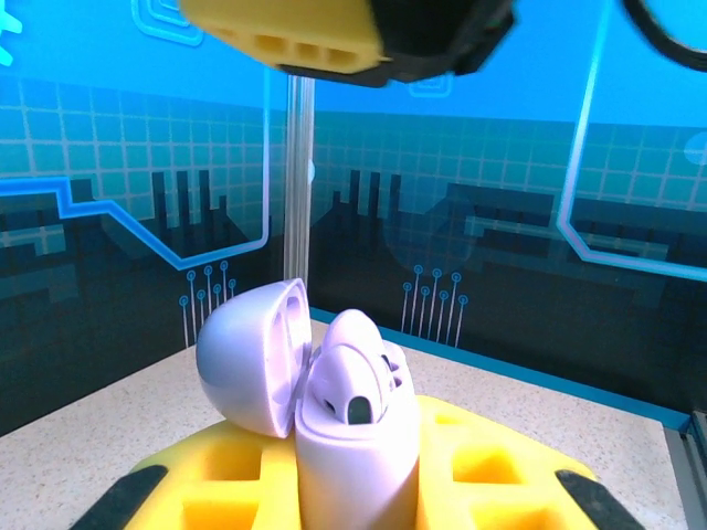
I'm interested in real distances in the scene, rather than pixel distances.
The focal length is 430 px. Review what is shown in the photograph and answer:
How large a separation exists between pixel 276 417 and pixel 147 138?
635mm

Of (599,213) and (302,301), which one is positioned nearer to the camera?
(302,301)

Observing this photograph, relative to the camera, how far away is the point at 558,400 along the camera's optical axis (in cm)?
64.4

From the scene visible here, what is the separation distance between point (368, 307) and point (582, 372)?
403 mm

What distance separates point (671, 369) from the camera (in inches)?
25.26

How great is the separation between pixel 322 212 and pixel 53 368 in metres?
0.528

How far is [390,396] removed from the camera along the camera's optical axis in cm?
7.0

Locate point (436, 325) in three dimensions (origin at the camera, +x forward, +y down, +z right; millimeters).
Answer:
(819, 116, 159)

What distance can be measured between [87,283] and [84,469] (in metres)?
0.229

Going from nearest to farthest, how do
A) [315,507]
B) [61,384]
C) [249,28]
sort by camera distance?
[315,507]
[249,28]
[61,384]

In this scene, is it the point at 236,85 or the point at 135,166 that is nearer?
the point at 135,166

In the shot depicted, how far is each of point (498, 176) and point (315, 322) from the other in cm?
43.7

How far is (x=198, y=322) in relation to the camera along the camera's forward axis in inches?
29.29

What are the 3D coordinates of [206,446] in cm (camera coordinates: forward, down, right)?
(6.8, 2.9, -2.3)

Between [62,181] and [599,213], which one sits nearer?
[62,181]

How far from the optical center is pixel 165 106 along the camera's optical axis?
613mm

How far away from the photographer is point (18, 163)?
1.544 ft

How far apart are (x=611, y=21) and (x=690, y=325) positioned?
0.445 meters

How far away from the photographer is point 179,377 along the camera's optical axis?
0.645m

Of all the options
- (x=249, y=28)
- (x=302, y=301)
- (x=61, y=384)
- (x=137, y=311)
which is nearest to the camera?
(x=302, y=301)

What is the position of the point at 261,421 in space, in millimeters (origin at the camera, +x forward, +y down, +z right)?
(64, 24, -14)

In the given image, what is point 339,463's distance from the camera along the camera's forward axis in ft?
0.197

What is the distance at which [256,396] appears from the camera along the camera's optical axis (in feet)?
0.206
